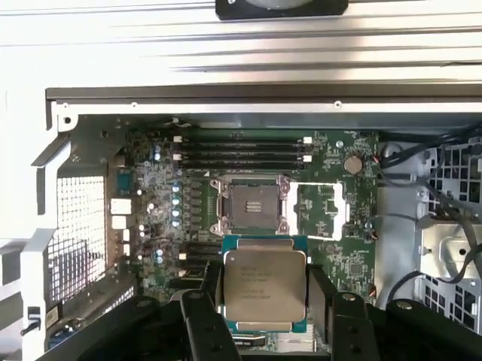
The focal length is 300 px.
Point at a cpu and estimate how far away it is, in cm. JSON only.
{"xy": [265, 283], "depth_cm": 15.6}
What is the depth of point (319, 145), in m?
0.348
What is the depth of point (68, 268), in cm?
26.2
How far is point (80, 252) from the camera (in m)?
0.283
